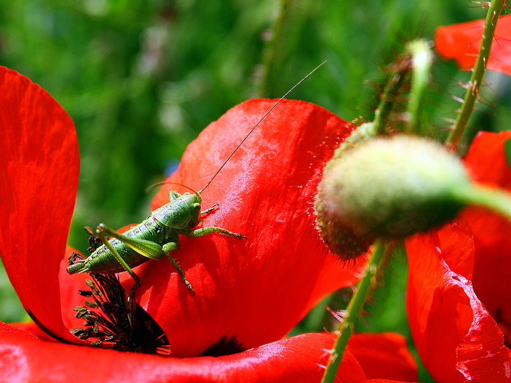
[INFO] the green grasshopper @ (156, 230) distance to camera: 122 millimeters.
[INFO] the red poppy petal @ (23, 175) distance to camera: 115 millimeters.
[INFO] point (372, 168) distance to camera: 79 millimeters.
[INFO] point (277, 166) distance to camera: 117 millimeters.
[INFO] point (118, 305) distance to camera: 127 millimeters.
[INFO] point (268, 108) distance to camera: 120 millimeters.
